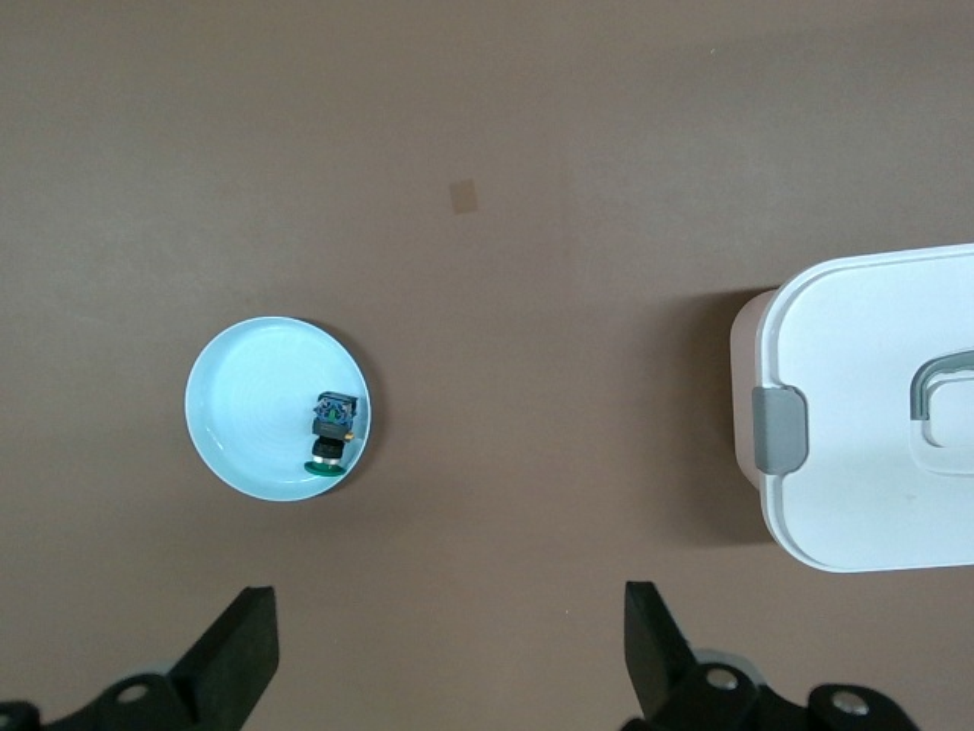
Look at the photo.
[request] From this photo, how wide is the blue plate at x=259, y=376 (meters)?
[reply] 0.181 m.
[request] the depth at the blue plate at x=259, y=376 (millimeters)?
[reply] 589 mm.
